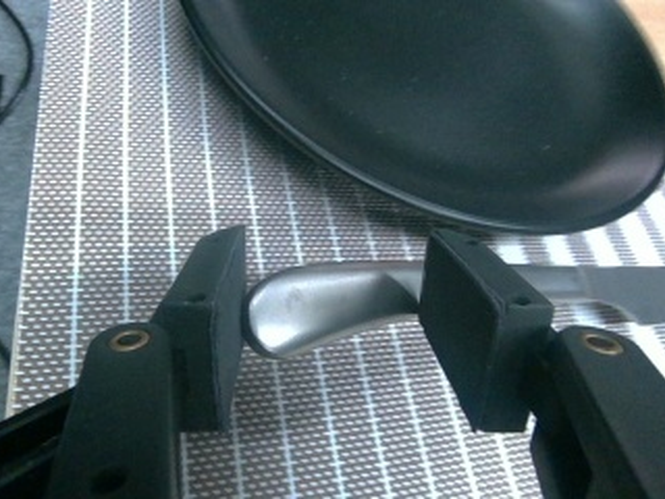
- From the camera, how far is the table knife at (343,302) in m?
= 0.102
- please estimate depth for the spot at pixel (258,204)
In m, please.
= 0.145
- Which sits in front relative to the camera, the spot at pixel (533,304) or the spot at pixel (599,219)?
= spot at pixel (533,304)
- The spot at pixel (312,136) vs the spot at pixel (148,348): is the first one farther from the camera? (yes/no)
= Yes
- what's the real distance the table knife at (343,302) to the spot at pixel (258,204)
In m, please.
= 0.058
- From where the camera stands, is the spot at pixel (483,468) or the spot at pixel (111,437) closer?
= spot at pixel (111,437)
